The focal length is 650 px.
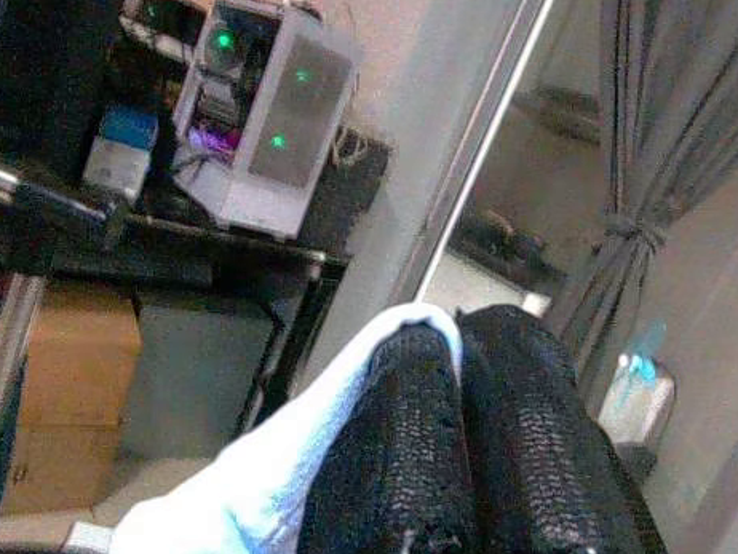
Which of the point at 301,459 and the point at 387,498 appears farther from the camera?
the point at 301,459

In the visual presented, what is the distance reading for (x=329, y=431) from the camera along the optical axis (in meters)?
0.09

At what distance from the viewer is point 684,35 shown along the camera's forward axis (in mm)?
1200

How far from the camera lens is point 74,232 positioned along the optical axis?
414 millimetres

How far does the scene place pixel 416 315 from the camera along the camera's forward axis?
0.09 metres

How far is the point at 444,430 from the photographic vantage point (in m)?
0.07

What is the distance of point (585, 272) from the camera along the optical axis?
49.51 inches

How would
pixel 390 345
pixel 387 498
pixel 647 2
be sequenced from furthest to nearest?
pixel 647 2, pixel 390 345, pixel 387 498

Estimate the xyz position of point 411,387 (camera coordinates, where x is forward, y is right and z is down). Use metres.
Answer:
(0.071, 0.005, 0.012)

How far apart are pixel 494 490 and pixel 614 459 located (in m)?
0.02

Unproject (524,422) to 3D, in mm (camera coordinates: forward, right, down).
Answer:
(67, 16, 15)

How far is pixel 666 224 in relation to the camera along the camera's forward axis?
118.5 cm

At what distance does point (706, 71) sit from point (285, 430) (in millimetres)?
1294

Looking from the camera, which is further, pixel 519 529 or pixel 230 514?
pixel 230 514

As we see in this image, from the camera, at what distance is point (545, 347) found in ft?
0.28

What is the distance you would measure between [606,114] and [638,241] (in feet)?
0.92

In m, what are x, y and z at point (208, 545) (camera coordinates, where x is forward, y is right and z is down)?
(0.096, -0.024, 0.039)

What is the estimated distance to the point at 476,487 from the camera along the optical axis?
65mm

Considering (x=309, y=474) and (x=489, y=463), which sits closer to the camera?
(x=489, y=463)

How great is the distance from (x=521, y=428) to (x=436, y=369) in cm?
1.3

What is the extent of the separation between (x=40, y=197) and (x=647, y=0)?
1.23m

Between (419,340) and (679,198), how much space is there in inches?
48.46

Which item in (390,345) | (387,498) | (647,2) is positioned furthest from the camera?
(647,2)
